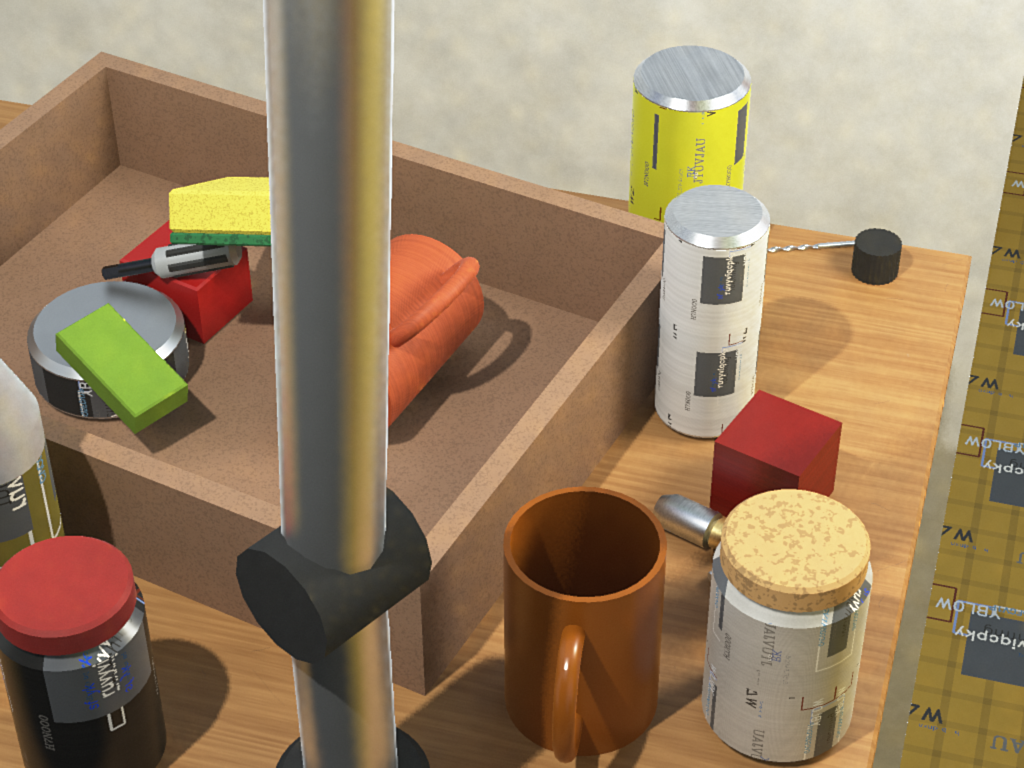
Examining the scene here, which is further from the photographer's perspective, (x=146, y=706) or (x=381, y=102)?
(x=146, y=706)

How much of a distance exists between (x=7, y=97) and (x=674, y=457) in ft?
2.91

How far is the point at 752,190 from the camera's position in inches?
64.28

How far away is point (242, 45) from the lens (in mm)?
1681

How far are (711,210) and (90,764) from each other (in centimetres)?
40.6

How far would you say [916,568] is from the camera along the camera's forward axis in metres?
1.84

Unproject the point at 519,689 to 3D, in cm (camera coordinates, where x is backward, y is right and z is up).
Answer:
(-95.8, 0.3, -13.9)

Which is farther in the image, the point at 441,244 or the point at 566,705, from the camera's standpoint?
the point at 441,244

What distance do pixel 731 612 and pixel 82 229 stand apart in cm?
54.1

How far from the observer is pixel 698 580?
3.444ft

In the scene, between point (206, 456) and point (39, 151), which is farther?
point (39, 151)

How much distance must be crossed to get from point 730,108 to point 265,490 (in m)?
0.33

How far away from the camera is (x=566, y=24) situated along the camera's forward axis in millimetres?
1584

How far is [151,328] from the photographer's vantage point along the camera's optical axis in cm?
114.3

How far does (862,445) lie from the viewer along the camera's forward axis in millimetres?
1125

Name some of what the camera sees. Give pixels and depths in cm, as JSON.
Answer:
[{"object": "block", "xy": [773, 452], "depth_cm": 105.1}]

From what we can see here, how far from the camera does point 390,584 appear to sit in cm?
81.9

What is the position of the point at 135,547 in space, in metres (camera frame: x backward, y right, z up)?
(-1.038, -0.186, -0.081)
